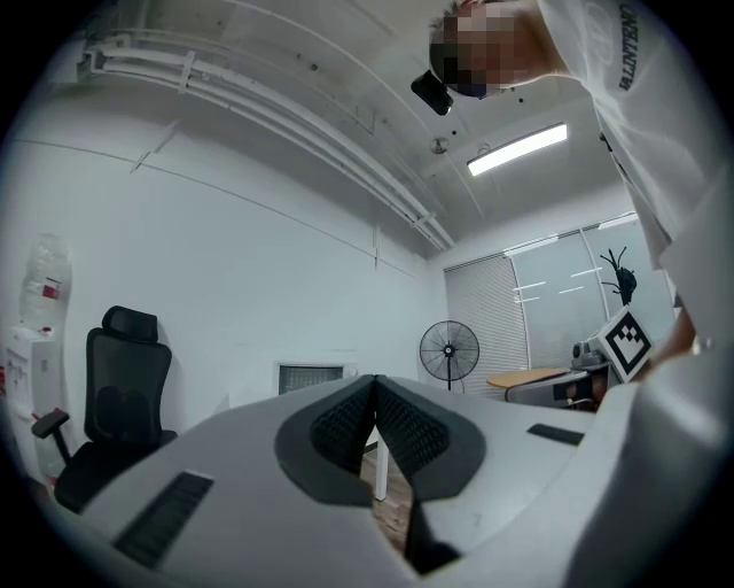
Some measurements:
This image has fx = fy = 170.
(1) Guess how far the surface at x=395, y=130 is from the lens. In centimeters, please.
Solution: 188.0 centimeters
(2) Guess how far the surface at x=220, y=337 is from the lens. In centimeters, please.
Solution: 86.1 centimeters
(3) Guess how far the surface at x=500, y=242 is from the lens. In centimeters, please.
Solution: 216.8 centimeters
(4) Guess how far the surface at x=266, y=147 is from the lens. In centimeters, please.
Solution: 131.4 centimeters
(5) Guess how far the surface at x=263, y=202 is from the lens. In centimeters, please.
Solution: 122.9 centimeters
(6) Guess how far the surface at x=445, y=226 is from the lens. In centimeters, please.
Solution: 291.1 centimeters
